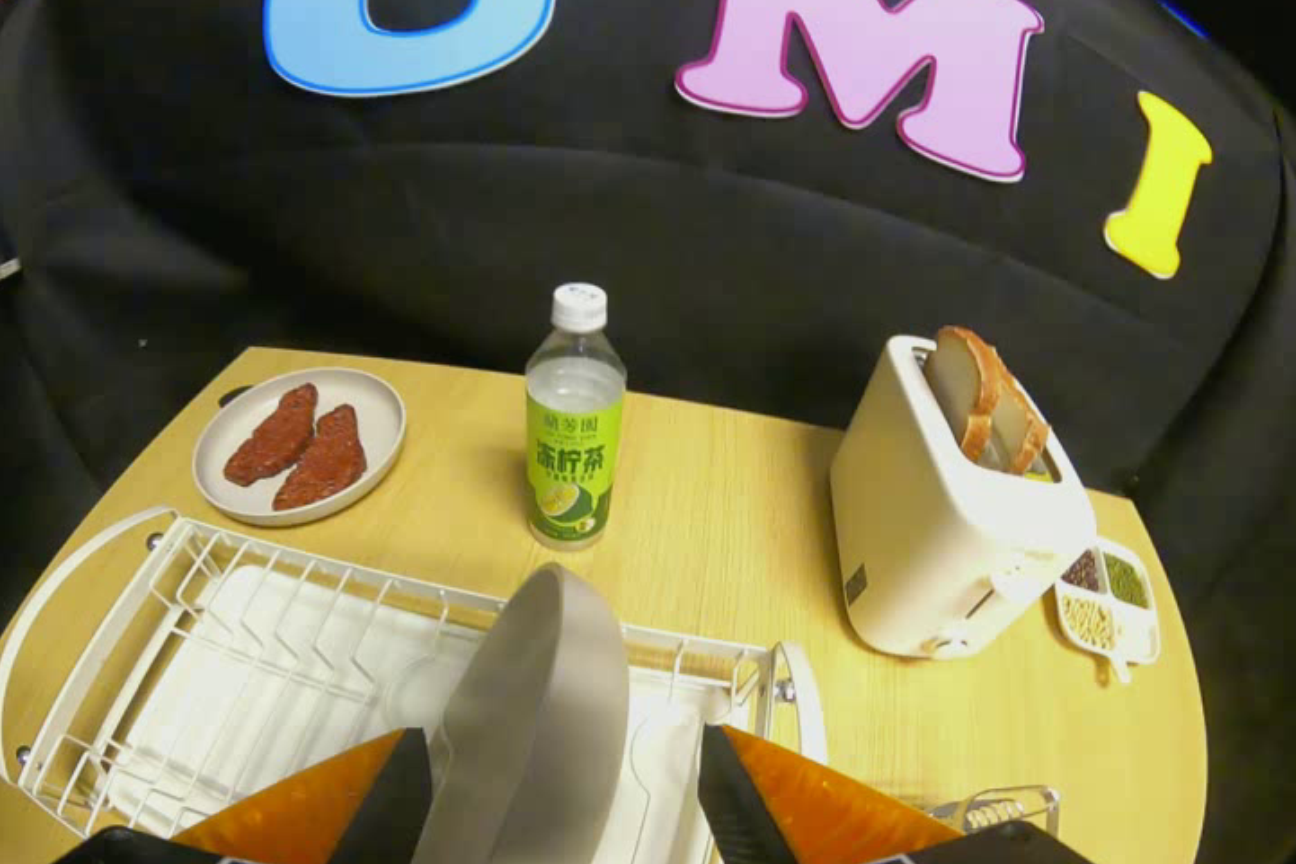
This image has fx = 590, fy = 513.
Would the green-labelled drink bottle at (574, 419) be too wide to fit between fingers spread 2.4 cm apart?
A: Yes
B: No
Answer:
A
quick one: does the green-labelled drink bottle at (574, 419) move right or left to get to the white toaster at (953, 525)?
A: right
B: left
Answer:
A
